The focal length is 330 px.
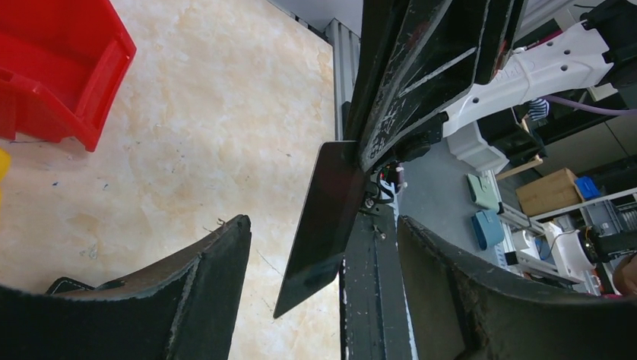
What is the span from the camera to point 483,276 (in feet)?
0.260

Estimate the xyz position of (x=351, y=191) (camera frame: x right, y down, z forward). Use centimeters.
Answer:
(1.6, 0.6, 15.8)

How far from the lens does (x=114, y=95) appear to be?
28.4 centimetres

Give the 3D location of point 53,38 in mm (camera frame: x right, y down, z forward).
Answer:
(-235, -126, 291)

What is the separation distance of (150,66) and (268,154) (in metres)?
0.163

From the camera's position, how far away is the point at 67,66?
29.8 centimetres

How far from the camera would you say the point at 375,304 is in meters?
0.432

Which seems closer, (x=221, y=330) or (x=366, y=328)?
(x=221, y=330)

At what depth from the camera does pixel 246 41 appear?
0.472m

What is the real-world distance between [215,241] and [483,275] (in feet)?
0.258

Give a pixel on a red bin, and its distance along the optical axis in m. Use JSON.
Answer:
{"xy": [48, 66], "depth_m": 0.288}

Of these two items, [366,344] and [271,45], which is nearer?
[366,344]

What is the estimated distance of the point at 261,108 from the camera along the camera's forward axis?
1.442 ft

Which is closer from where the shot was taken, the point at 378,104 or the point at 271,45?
the point at 378,104

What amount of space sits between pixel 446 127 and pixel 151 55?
0.367 m

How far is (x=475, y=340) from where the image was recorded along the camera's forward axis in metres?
0.069

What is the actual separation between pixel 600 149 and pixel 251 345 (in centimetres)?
454.4

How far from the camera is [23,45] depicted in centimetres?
28.2
